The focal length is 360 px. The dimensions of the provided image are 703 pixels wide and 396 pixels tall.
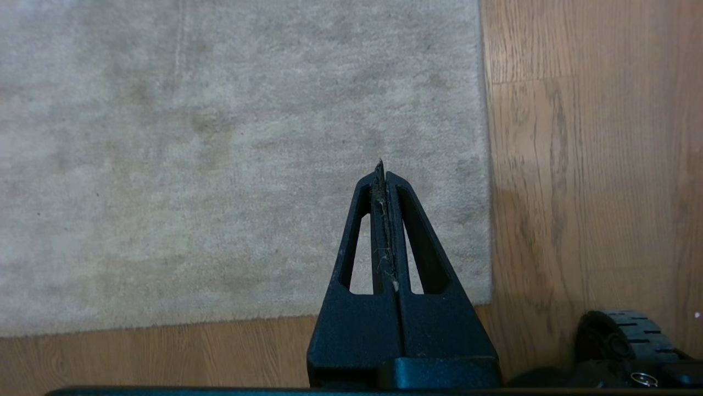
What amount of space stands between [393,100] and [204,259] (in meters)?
0.406

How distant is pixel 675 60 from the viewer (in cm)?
52.0

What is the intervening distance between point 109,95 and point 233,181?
25.2 centimetres

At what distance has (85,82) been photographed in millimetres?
578

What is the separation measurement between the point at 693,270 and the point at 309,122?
64.1 cm

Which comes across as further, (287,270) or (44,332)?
(44,332)

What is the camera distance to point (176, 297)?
60.9cm

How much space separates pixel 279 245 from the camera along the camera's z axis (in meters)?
0.579

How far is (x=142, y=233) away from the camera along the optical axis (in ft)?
1.982

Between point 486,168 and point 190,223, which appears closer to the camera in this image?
point 486,168

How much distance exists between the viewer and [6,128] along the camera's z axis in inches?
23.40

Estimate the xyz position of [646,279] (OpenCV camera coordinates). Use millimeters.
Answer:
(463, 117, 552)

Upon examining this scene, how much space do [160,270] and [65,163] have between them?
9.52 inches

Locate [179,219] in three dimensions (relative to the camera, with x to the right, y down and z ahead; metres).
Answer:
(-0.290, 0.025, 0.593)

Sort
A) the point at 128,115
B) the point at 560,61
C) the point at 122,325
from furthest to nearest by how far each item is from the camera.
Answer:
the point at 122,325 → the point at 128,115 → the point at 560,61

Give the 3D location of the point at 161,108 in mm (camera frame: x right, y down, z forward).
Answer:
(-313, -158, 576)

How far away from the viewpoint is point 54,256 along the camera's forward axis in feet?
2.060

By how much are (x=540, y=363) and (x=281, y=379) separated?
1.424 ft

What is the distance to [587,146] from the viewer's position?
0.540 m

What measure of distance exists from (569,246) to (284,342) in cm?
49.4

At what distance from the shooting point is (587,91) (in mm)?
532

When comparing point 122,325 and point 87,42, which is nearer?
point 87,42

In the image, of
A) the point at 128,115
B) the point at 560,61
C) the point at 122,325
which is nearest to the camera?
the point at 560,61
